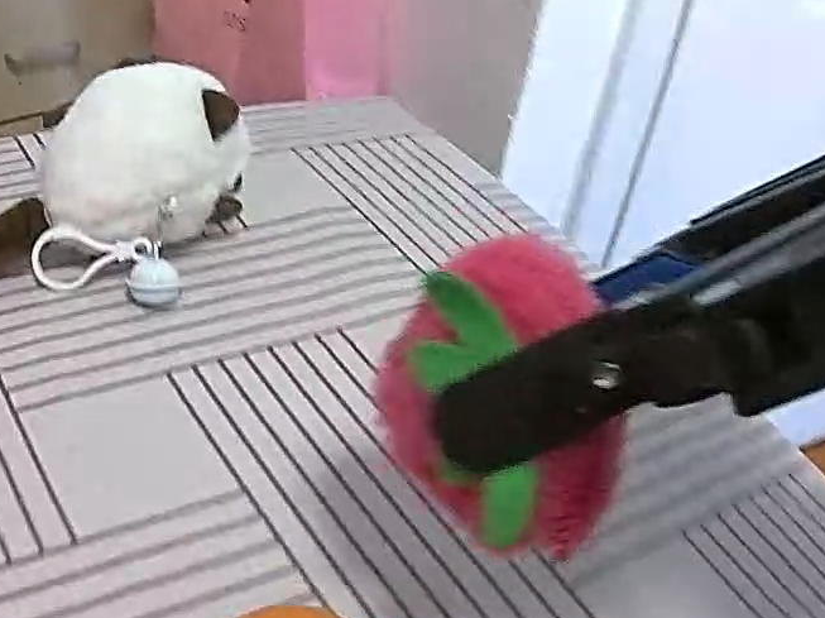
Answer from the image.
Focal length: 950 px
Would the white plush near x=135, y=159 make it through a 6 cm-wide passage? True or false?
false
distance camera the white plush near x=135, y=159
~338 mm
